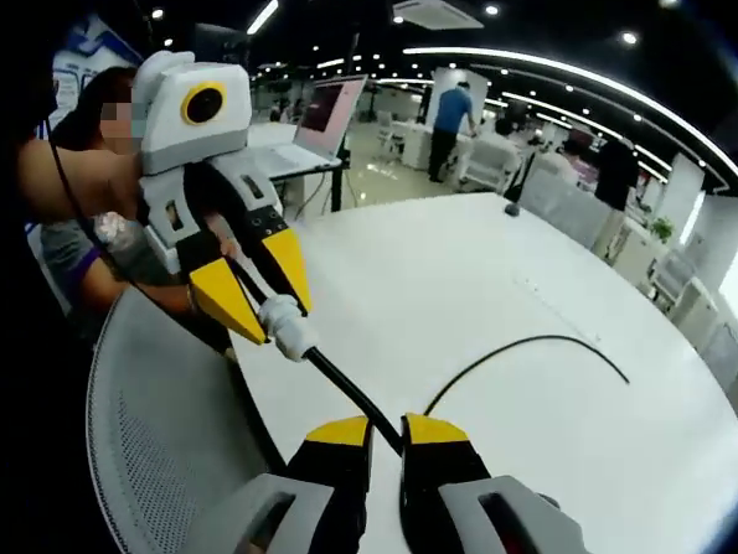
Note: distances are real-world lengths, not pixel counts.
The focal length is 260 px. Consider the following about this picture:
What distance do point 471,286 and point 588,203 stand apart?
3.178 ft

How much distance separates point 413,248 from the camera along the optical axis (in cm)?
61.8

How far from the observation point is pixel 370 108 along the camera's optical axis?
16.467 feet

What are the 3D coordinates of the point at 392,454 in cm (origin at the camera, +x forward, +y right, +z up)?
(25.2, 2.6, -20.3)

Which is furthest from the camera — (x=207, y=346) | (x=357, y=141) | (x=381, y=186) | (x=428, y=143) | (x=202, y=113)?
(x=357, y=141)

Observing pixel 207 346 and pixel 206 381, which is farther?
pixel 207 346

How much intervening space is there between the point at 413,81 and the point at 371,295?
646.2 cm

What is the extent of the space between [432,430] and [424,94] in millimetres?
6428

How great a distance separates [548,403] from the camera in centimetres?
30.4

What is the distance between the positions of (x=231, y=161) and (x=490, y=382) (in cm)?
41.0

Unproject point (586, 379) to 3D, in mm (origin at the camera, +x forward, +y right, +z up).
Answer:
(335, 403, -186)

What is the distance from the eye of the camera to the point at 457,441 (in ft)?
0.24

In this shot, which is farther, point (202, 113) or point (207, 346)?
point (207, 346)

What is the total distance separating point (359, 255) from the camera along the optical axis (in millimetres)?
568

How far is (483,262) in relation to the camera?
0.61 metres

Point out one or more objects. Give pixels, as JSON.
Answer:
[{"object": "cable", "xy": [341, 384]}]

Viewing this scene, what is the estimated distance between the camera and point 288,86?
443.8 cm

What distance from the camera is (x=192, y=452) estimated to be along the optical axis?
0.569 feet
